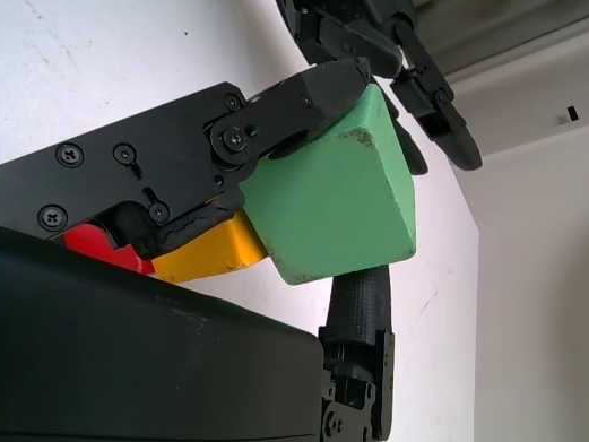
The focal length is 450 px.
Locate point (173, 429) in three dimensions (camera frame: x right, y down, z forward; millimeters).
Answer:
(-18, 31, 65)

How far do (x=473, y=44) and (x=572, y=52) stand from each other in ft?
1.526

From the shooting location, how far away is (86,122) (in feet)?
0.681

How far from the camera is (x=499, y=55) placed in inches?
81.13

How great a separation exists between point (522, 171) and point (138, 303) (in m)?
1.281

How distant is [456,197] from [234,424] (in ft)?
3.174

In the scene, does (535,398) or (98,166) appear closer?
(98,166)

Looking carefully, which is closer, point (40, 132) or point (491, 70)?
point (40, 132)

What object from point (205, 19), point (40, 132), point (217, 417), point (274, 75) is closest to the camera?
point (217, 417)

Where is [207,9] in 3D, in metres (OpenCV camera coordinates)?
(-0.061, -0.147, 0.308)

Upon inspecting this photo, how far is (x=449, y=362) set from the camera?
0.661 m

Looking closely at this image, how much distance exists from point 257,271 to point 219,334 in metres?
0.243

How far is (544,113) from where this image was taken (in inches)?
67.11

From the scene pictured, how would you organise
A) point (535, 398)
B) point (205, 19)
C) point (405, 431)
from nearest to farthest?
1. point (205, 19)
2. point (405, 431)
3. point (535, 398)

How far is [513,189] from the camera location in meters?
1.149

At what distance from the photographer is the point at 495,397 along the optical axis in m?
0.809

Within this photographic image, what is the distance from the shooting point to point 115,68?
22.9 centimetres

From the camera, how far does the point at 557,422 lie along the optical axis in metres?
0.746

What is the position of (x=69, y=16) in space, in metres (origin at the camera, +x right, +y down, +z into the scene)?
(-0.109, -0.099, 0.212)

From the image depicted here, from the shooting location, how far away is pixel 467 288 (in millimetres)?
865

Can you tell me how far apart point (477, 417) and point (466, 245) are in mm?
337

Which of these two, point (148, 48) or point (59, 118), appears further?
point (148, 48)
